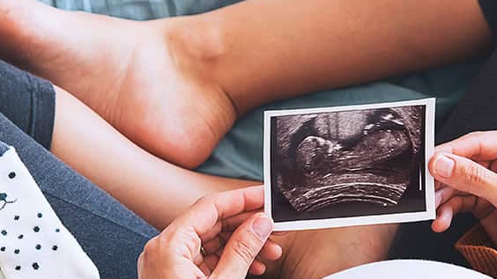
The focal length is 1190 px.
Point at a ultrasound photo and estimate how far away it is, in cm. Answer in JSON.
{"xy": [348, 164], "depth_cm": 72.5}
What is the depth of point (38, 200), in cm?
72.9
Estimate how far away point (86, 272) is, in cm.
72.7
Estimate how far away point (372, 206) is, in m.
0.715
